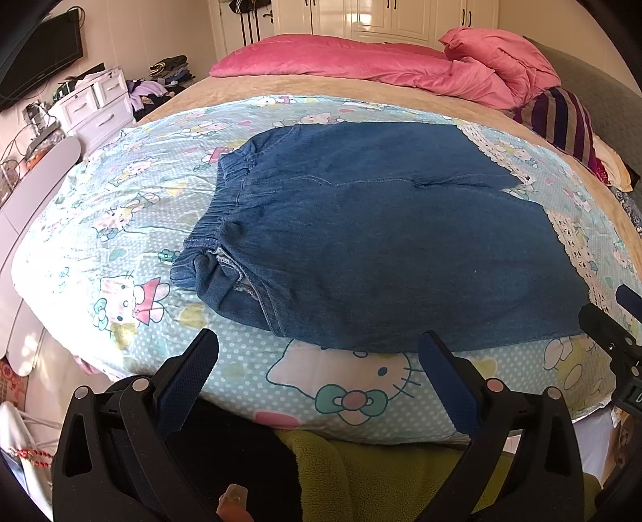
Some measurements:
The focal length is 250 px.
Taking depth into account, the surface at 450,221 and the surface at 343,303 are 14.6 centimetres apart.
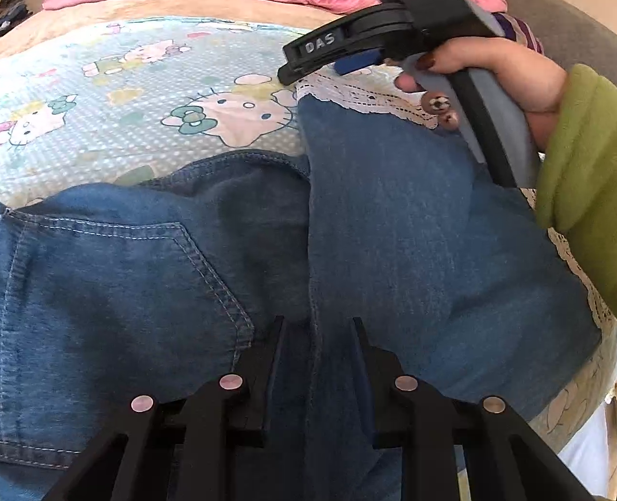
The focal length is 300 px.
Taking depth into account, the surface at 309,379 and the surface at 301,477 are 4.0 centimetres apart.
